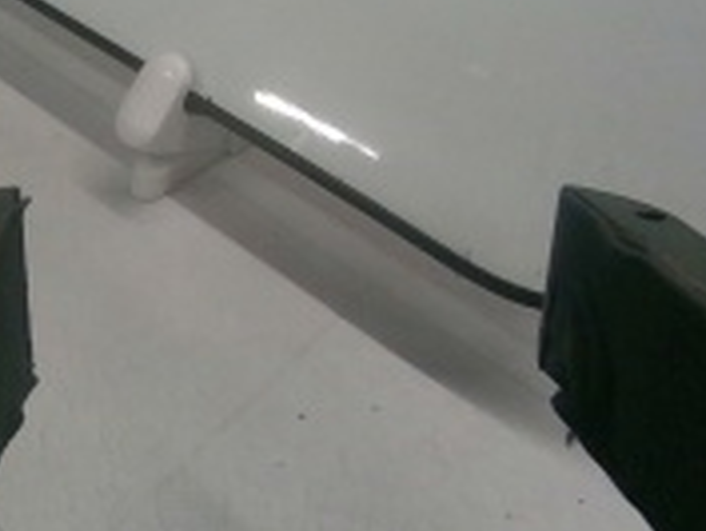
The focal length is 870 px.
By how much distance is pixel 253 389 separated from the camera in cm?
17.6

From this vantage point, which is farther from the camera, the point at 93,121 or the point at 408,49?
the point at 93,121

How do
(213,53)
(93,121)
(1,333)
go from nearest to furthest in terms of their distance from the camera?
(1,333) < (213,53) < (93,121)

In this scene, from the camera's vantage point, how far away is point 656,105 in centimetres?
15.7

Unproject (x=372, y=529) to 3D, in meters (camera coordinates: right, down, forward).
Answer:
(0.003, 0.047, 0.161)

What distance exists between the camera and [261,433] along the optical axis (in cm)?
17.0

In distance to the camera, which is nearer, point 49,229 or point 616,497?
point 616,497

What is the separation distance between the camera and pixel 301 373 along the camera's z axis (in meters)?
0.180

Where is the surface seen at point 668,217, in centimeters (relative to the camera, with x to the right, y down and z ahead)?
(3.2, -0.5, 9.7)

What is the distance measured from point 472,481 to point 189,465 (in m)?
0.053

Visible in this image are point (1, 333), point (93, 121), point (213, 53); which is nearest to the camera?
point (1, 333)

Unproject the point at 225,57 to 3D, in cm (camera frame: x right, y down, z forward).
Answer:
(-2.8, -4.5, 18.6)

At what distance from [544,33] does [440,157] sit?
29 millimetres

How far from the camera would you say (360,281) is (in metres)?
0.198

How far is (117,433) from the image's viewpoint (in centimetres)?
16.5

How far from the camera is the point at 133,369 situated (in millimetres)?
174

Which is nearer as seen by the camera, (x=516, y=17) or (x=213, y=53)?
(x=516, y=17)

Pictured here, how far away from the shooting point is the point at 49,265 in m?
0.188

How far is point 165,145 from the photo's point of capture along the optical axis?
191 millimetres

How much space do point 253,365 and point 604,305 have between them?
0.097m

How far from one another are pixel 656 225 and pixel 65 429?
11.5 cm

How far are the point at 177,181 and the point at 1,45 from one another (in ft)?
0.261
